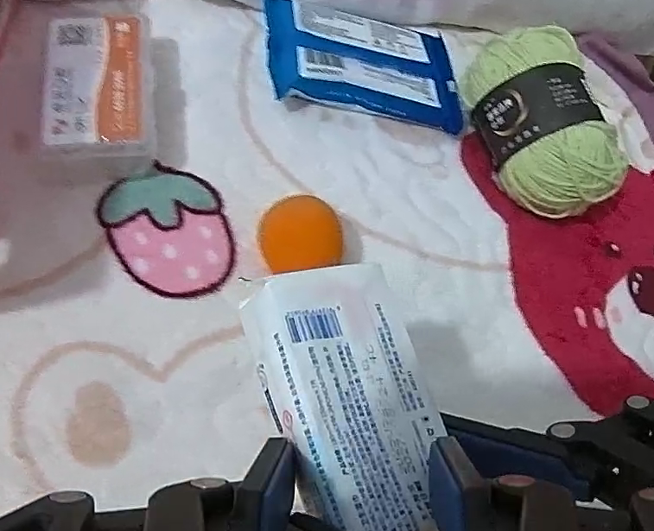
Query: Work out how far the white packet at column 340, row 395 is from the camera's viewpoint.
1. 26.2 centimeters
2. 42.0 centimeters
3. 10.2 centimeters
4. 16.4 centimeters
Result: 4. 16.4 centimeters
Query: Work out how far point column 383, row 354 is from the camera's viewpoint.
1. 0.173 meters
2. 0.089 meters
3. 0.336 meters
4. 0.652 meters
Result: 1. 0.173 meters
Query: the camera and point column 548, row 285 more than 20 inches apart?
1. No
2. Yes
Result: 1. No
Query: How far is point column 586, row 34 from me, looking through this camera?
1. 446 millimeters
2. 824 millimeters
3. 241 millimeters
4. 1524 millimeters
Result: 1. 446 millimeters
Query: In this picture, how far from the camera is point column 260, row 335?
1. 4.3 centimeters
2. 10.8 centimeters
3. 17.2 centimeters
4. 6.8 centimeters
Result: 3. 17.2 centimeters
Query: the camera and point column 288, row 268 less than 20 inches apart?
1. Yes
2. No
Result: 1. Yes
